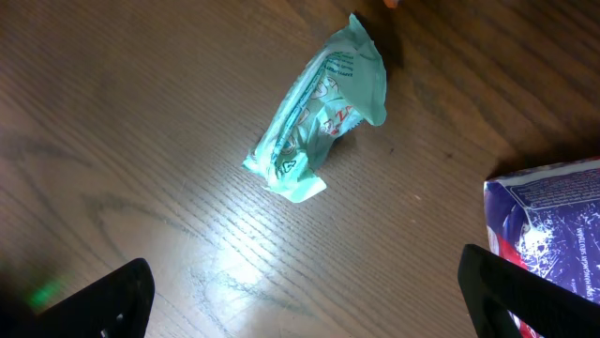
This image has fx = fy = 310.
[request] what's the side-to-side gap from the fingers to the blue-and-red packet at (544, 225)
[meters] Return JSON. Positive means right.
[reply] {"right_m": 0.13}
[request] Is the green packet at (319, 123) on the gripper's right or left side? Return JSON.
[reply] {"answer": "right"}
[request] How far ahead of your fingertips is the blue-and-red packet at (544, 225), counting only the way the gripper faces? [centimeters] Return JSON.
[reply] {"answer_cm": 6}
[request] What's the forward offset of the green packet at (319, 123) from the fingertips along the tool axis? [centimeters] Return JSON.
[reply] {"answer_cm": 11}
